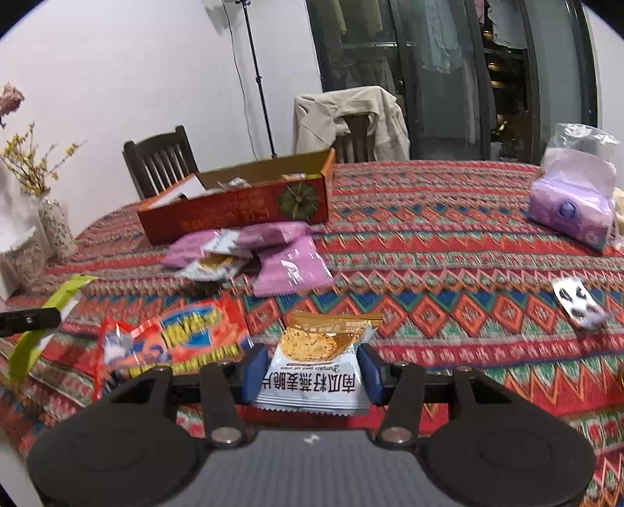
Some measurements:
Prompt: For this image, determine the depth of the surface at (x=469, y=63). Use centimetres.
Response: 156.6

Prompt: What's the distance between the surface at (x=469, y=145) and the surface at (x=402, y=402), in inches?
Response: 97.5

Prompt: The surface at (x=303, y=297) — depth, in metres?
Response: 0.267

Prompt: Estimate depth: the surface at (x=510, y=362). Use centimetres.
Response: 16.3

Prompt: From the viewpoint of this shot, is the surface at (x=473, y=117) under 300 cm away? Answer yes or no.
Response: Yes

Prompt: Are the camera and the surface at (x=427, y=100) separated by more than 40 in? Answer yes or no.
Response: Yes

